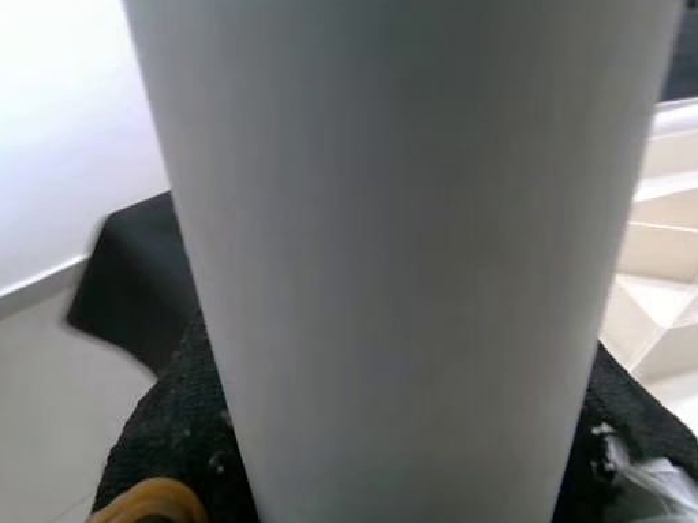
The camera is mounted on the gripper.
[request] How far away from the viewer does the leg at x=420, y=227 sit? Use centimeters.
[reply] 5.0 cm
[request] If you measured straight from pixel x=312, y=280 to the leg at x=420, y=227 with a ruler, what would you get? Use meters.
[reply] 0.012 m
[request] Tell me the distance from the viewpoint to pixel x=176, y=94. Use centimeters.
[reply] 5.1 cm
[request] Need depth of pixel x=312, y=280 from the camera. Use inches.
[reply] 2.1 in
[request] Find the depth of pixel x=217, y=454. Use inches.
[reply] 2.4 in
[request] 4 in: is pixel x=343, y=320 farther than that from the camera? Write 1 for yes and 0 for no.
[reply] 0
